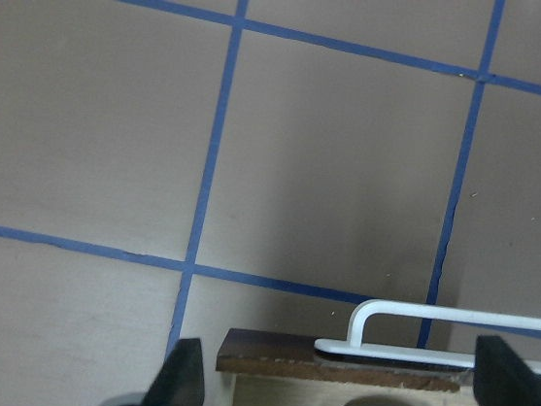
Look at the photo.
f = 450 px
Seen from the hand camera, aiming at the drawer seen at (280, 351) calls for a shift down.
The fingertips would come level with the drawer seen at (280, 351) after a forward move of 0.098 m.
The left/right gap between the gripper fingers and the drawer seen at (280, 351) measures 0.029 m to the left.
